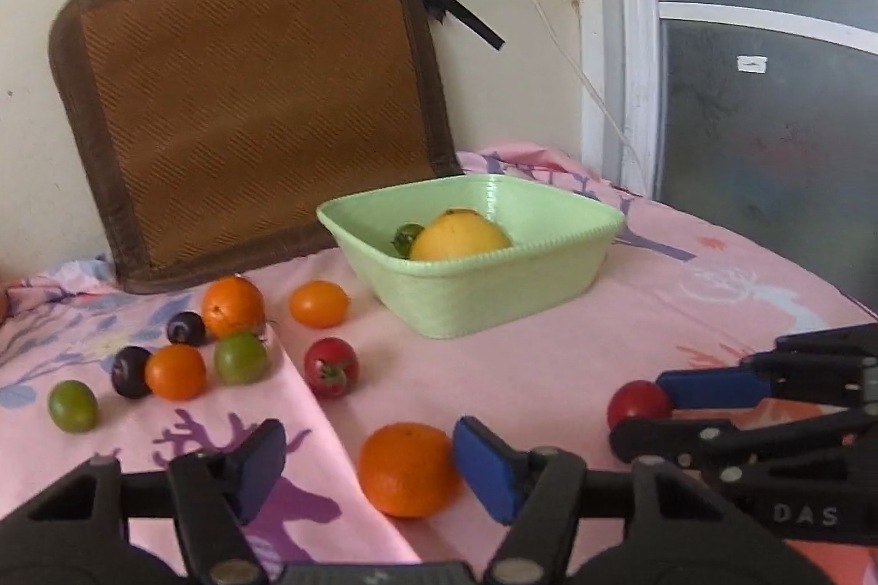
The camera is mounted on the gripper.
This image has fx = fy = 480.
Q: Confirm or deny: the red tomato near 330,366 is wider than 4 cm.
A: No
Q: dist the mandarin near 407,469 to the basket near 493,288?
A: About 13.0 cm
Q: Which is nearer in depth, the basket near 493,288 or the mandarin near 407,469?
A: The mandarin
